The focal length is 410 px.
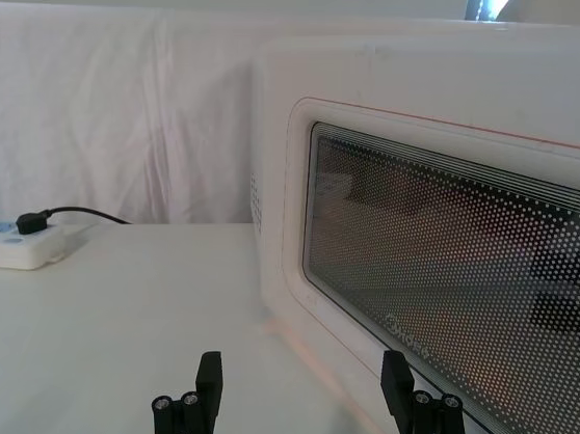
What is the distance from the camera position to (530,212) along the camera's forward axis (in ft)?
0.534

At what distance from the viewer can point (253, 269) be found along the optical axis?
494 millimetres

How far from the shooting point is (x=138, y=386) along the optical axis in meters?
0.307

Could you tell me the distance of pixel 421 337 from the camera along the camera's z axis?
0.720ft

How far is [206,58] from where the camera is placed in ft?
2.004

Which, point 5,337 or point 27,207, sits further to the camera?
point 27,207

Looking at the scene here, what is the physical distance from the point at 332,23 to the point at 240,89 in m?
0.167

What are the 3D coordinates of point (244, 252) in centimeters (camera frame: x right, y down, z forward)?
(-5.9, 4.7, 53.9)

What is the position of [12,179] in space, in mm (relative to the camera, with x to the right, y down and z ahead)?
(-438, -60, 635)

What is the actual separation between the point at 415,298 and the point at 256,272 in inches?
11.33

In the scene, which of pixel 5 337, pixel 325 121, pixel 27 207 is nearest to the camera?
pixel 325 121

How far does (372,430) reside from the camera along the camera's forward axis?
10.96 inches

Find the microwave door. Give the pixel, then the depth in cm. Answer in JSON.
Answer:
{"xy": [443, 274], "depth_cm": 20.4}

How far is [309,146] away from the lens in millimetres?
294

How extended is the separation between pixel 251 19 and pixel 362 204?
1.523 ft

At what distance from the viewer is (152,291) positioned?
0.439 m

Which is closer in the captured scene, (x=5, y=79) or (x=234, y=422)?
(x=234, y=422)

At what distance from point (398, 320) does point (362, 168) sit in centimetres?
9.1
